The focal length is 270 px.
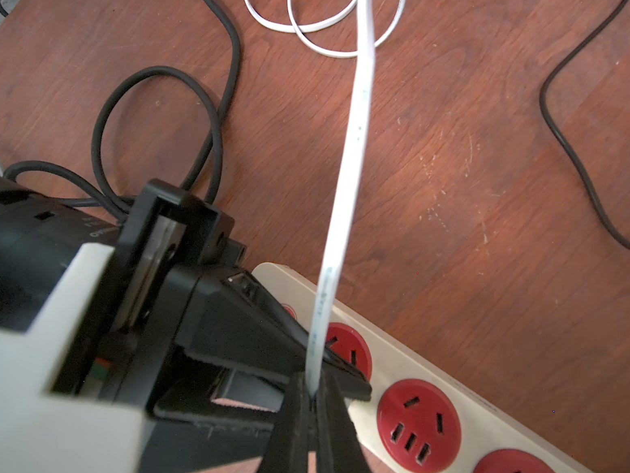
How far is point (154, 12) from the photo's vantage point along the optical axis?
26.0 cm

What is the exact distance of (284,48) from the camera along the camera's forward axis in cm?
21.5

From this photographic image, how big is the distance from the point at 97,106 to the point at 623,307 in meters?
0.41

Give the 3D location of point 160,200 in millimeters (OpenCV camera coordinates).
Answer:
(-55, -12, 97)

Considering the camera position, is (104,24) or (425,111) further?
(104,24)

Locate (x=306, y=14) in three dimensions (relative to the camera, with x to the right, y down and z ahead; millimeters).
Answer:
(-7, -164, 215)

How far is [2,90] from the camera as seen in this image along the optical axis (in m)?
0.30

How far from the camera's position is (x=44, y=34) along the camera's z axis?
0.977 feet

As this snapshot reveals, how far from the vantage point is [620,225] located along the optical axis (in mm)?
141

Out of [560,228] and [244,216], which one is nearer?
[560,228]

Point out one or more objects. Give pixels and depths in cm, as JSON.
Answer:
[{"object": "cream power strip", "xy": [462, 399], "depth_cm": 12.9}]

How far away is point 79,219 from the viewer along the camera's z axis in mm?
110

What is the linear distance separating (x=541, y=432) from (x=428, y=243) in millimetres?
100

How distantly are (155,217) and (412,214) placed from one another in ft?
0.45

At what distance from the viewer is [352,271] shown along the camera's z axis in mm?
171

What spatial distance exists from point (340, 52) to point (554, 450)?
0.24 m

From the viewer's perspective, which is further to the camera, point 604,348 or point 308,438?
point 604,348

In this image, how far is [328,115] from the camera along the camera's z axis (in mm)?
195
